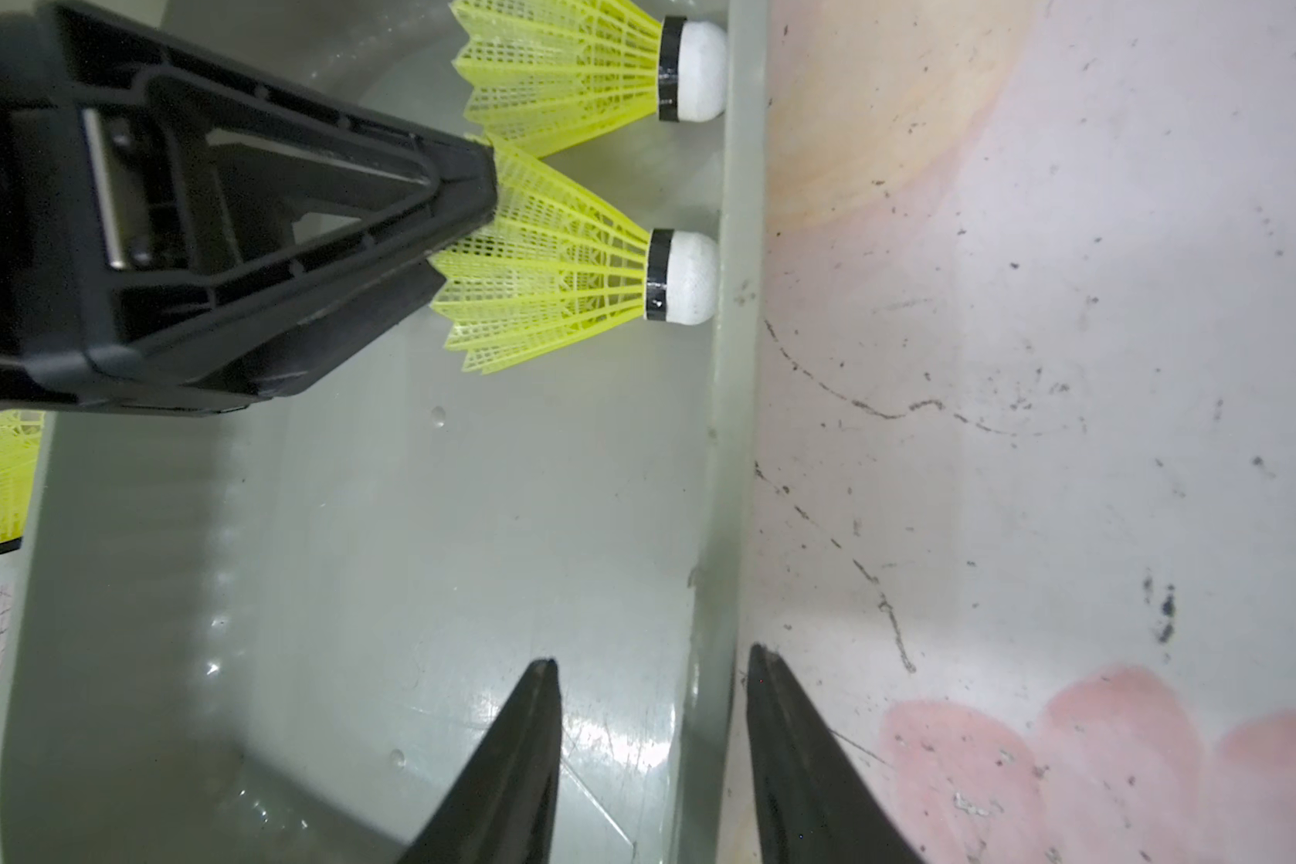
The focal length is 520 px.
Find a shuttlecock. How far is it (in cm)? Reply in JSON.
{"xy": [570, 64], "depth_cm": 15.0}
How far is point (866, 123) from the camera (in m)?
0.158
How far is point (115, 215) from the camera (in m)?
0.093
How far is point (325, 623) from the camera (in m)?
0.211
